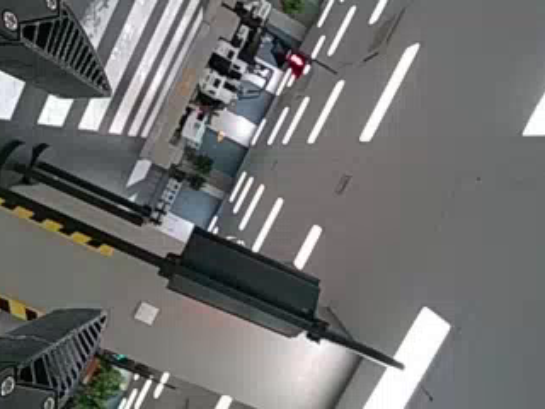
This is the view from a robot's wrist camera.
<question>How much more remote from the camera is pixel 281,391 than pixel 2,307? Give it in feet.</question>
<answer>around 1.2 ft</answer>
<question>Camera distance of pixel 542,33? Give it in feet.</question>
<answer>around 8.3 ft</answer>
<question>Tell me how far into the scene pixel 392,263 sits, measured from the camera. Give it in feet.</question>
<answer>around 9.5 ft</answer>
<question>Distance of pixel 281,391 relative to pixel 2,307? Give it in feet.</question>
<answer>around 6.1 ft</answer>
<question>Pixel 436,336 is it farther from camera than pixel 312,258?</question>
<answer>no</answer>
